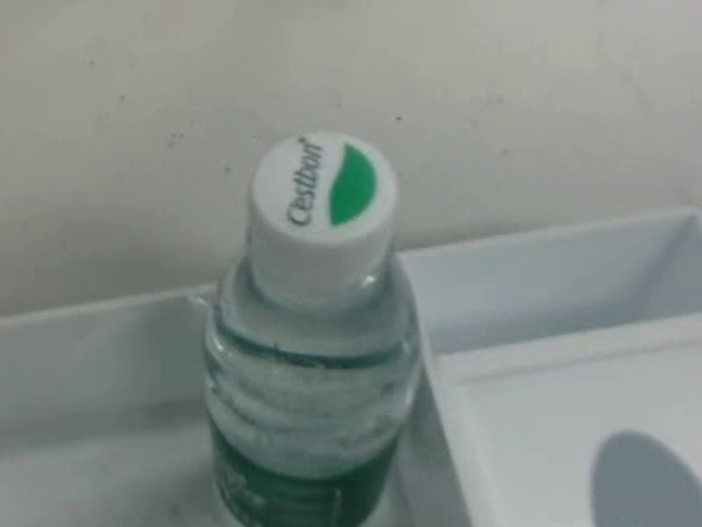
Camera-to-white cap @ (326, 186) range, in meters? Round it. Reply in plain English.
That's 0.21 m.
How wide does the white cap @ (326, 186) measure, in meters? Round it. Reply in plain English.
Around 0.03 m, I'd say.
